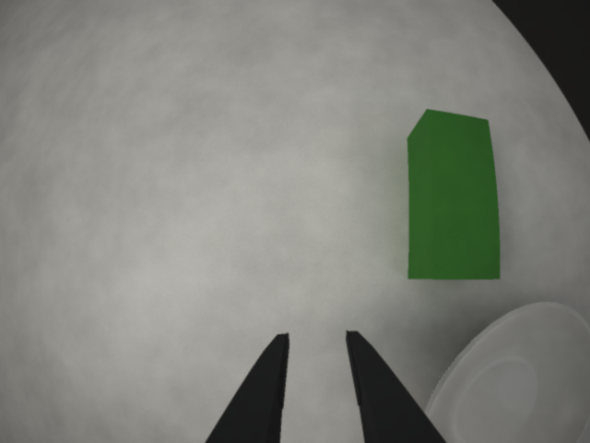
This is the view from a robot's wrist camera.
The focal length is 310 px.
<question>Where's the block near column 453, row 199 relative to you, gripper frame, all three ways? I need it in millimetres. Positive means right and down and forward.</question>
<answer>(+66, -52, +30)</answer>
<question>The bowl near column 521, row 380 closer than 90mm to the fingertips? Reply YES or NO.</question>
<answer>NO</answer>
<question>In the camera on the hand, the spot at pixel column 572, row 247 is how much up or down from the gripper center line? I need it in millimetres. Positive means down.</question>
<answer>-15</answer>
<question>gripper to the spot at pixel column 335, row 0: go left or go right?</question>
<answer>right</answer>
